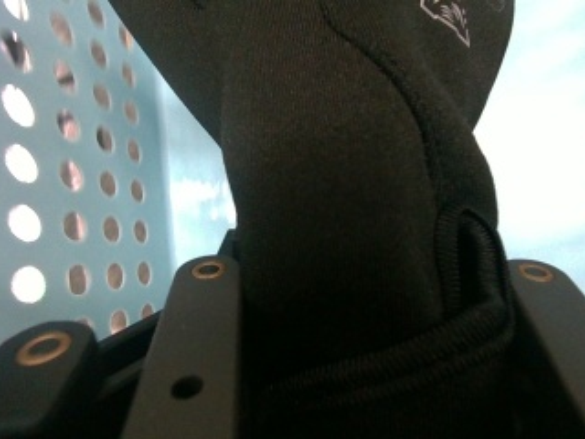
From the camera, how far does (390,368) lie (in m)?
0.063

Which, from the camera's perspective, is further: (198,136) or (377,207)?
(198,136)

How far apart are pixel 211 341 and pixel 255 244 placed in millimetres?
18

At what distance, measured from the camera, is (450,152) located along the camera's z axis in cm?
7.0

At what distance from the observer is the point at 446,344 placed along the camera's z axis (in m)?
0.062

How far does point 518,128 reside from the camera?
14.6 cm

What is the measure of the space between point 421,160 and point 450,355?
3.3 cm

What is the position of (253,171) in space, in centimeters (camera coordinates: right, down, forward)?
(-0.7, -0.9, 7.1)

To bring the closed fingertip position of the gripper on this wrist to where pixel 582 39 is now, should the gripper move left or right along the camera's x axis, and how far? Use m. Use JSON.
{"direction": "right", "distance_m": 0.098}

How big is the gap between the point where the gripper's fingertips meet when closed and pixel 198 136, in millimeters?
91

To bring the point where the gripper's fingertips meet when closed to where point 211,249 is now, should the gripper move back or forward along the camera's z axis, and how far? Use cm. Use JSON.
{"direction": "forward", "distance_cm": 6.3}

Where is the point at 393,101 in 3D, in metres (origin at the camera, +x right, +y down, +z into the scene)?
(0.018, -0.021, 0.068)

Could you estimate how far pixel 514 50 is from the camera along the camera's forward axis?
0.484 ft

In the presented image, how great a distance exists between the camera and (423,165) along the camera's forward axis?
0.068 meters

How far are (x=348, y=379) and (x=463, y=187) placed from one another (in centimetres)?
4.0

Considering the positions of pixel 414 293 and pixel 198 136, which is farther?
pixel 198 136

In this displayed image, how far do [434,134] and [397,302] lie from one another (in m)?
0.030

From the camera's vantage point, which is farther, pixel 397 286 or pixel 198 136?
pixel 198 136

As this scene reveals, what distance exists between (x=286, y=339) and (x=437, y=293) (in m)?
0.028

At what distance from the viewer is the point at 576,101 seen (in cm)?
14.2

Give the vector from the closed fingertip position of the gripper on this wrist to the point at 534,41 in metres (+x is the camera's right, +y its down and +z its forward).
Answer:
(0.081, -0.065, 0.039)

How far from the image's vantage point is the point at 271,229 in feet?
0.232

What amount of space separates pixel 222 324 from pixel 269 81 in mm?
44

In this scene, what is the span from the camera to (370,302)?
6.7 centimetres

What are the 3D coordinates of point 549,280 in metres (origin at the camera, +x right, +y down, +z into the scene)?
(0.050, 0.012, 0.072)
